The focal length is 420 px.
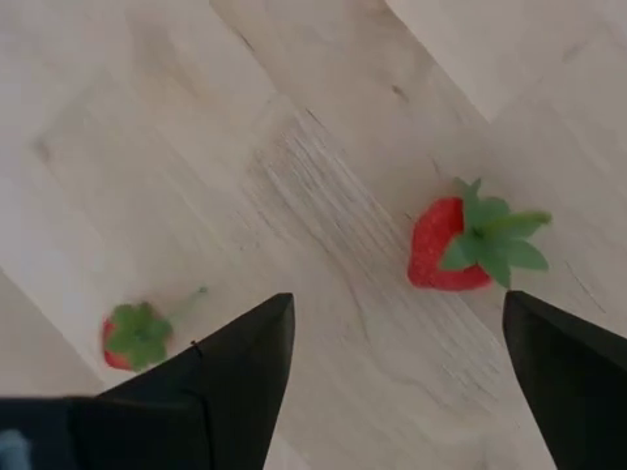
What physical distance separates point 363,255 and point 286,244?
0.030m

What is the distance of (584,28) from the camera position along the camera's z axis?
0.438 feet

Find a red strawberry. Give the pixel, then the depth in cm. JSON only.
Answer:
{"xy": [439, 247], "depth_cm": 13.6}

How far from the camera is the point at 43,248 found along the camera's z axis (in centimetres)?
19.0

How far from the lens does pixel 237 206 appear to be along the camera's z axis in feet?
0.555

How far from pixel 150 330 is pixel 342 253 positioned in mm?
82

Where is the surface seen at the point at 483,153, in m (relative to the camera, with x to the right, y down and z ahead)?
(0.061, -0.029, 0.146)

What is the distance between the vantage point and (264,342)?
0.082 meters

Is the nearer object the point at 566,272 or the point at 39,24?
the point at 566,272

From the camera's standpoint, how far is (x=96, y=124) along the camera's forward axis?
0.581 ft

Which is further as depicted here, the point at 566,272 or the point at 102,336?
the point at 102,336

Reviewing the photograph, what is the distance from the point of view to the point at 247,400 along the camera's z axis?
0.075m

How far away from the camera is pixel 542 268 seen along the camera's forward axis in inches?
5.65

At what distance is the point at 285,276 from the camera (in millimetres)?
169

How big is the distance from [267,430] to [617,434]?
0.204 feet

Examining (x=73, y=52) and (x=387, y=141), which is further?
(x=73, y=52)

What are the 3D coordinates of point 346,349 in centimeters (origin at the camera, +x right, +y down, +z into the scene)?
(1.4, 4.5, 16.8)

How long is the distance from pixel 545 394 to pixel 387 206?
8.9cm
